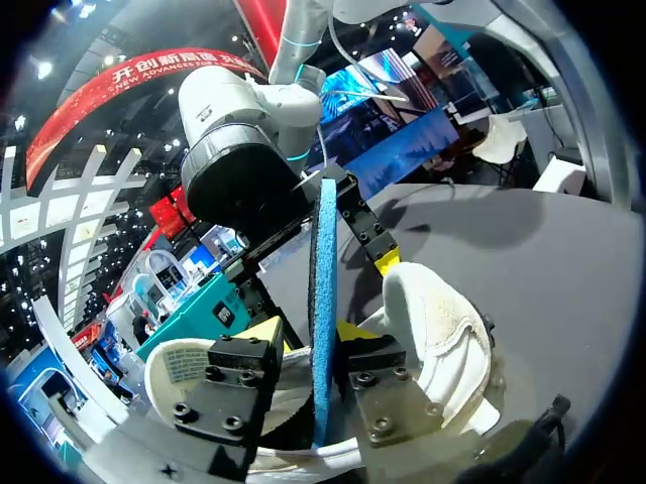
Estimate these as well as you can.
Operator: does the point at <183, 223> exceed 3m in distance from the camera
Robot: yes
Operator: whether the point at <443, 84> is farther from the viewer than the insole at pixel <323, 262>
Robot: yes
Operator: which is nearer, the point at <196, 236> or the point at <256, 284>
Answer in a sentence.
Robot: That's the point at <256, 284>.
Operator: Find the depth of the point at <286, 303>. Tell me briefly.
Robot: Maybe 0.48m.
